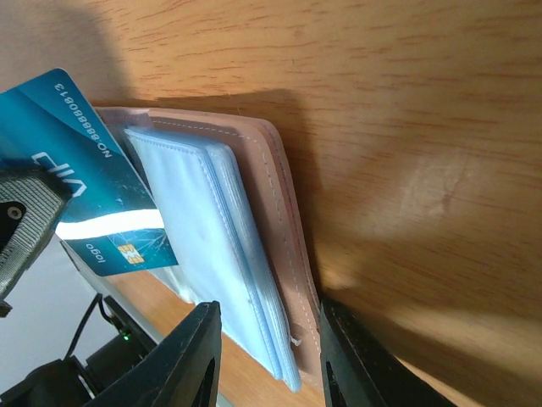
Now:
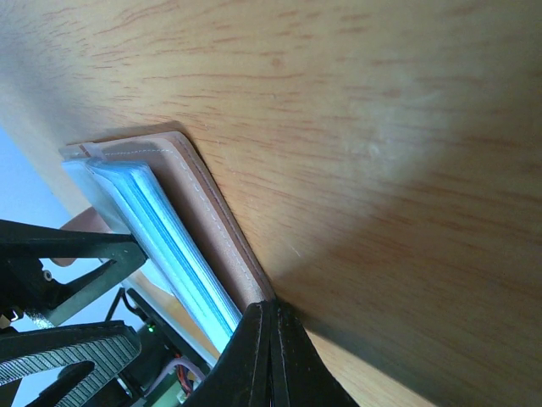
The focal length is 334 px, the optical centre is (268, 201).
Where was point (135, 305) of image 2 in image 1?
[112, 313]
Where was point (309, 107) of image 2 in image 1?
[320, 67]
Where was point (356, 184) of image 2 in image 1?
[351, 129]
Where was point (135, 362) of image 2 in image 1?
[108, 370]
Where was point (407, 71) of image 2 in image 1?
[392, 33]
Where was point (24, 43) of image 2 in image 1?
[56, 32]
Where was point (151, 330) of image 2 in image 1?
[126, 338]
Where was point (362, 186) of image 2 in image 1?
[356, 130]
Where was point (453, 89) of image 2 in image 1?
[421, 44]
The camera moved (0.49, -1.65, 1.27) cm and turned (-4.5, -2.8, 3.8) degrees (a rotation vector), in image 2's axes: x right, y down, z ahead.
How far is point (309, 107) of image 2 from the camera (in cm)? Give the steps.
Match in image 1: (320, 67)
Lens distortion: small
With the camera's turn undone = (320, 67) rotated by (4.5, 2.8, -3.8) degrees = (329, 30)
Shift in y = 30 - 107 = -77 px
Pixels from centre = 30 - 201 = -171 px
Depth = (focal length * move down - pixels from centre * move ahead) / shift = (334 * (-1.65) - (-171) * 1.27) / (-77) = (-551.1 - (-217.17)) / (-77) = -333.93 / (-77) = 4.3 cm
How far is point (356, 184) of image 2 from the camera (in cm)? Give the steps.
Match in image 1: (351, 129)
Lens distortion: small
With the camera's turn undone = (351, 129) rotated by (4.5, 2.8, -3.8) degrees = (364, 94)
Shift in y = 94 - 184 = -90 px
Pixels from centre = 94 - 201 = -107 px
Depth = (focal length * move down - pixels from centre * move ahead) / shift = (334 * (-1.65) - (-107) * 1.27) / (-90) = (-551.1 - (-135.89)) / (-90) = -415.21 / (-90) = 4.6 cm
